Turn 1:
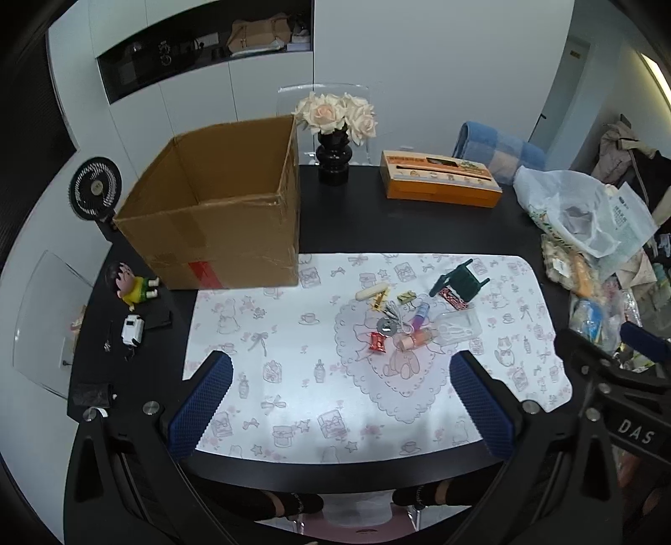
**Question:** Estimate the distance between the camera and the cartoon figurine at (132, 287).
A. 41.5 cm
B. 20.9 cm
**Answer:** A. 41.5 cm

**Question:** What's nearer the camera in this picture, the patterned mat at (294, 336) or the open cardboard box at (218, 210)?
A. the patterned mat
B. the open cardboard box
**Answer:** B. the open cardboard box

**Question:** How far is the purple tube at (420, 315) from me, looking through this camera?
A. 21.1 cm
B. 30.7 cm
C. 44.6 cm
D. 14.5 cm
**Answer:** C. 44.6 cm

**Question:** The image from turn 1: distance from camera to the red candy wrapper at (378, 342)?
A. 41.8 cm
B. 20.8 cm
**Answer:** A. 41.8 cm

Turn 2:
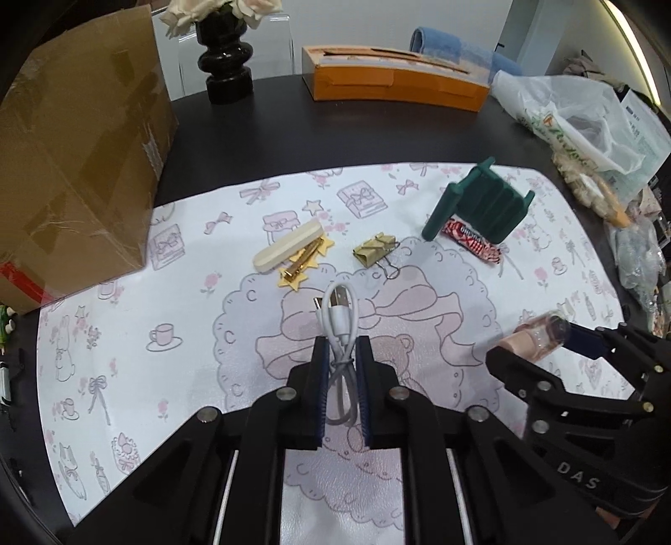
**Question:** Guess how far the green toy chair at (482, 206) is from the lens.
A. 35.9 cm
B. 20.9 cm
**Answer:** B. 20.9 cm

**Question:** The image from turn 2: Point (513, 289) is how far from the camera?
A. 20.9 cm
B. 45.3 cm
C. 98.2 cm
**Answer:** A. 20.9 cm

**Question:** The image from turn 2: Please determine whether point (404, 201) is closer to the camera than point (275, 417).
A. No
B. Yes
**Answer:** A. No

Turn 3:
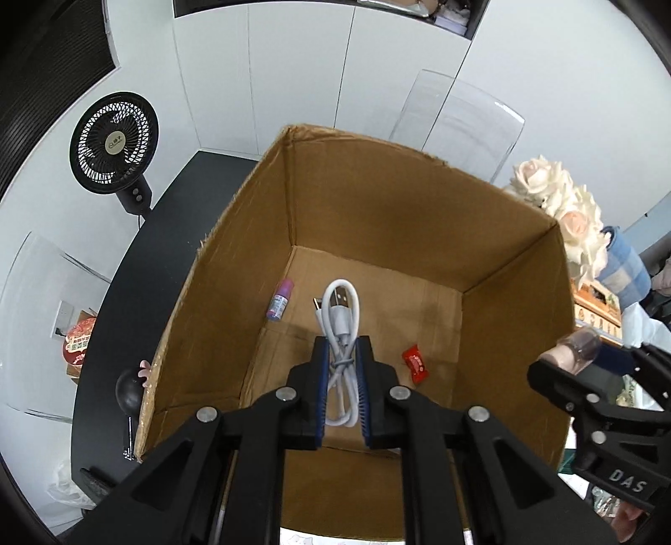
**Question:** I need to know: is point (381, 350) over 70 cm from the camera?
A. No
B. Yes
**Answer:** A. No

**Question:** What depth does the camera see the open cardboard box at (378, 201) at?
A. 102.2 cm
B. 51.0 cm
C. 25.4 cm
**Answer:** C. 25.4 cm

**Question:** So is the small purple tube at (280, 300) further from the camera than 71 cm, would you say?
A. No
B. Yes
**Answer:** A. No

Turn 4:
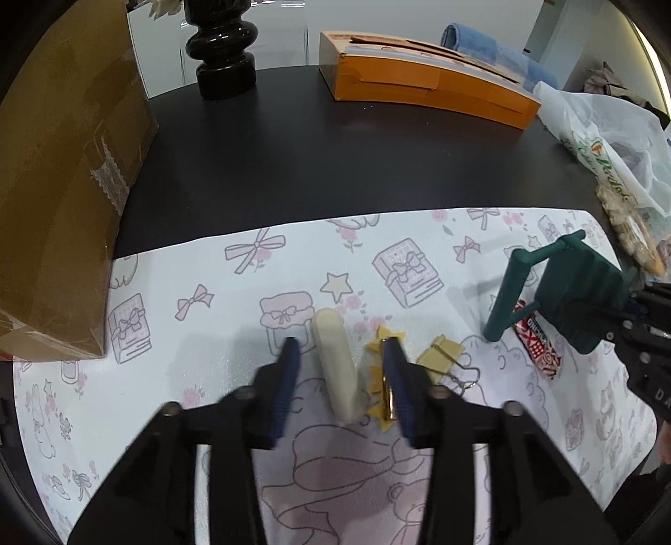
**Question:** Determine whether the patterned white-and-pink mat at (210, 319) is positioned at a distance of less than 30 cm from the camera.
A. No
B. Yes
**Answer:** B. Yes

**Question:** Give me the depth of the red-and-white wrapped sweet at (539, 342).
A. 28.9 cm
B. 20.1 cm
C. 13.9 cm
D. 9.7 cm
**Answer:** C. 13.9 cm

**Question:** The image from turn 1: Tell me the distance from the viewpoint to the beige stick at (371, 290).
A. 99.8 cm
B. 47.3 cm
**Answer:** B. 47.3 cm

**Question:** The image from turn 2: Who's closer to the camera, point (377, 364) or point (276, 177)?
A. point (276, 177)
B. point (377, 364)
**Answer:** B. point (377, 364)

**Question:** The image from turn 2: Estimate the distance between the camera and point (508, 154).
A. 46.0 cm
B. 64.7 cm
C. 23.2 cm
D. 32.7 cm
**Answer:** D. 32.7 cm

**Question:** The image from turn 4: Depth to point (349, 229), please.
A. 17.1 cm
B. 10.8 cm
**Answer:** A. 17.1 cm

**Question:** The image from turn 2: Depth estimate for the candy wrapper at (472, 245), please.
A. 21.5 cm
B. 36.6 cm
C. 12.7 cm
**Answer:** A. 21.5 cm

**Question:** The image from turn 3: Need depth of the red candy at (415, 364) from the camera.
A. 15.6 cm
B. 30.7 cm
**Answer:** B. 30.7 cm

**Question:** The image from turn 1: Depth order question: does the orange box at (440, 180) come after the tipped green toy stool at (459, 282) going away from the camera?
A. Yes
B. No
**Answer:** A. Yes

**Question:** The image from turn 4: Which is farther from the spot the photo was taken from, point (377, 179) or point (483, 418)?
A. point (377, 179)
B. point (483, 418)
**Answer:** A. point (377, 179)

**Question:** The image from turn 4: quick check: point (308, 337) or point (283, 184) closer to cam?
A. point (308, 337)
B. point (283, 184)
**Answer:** A. point (308, 337)

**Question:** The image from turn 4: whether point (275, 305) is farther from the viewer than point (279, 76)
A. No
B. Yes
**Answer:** A. No

